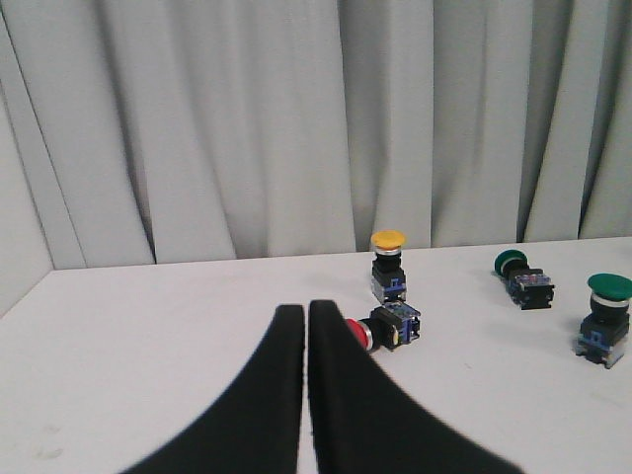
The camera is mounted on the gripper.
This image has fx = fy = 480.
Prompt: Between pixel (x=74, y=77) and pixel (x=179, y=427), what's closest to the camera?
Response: pixel (x=179, y=427)

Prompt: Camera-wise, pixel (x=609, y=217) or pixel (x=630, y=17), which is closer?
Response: pixel (x=630, y=17)

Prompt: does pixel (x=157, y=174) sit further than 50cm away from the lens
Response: Yes.

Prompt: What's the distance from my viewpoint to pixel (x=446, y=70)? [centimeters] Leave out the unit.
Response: 60.3

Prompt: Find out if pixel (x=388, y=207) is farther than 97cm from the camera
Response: No.

